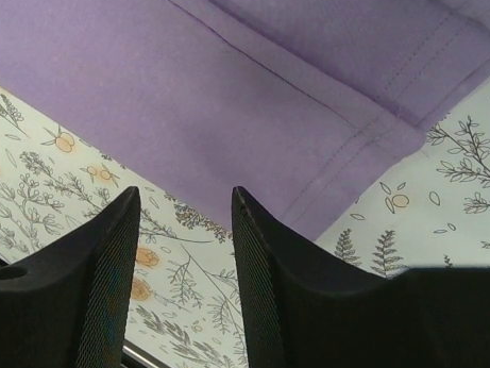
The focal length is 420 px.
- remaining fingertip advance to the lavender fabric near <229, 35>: 7 centimetres.
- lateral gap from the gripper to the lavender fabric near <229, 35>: 2 centimetres right.
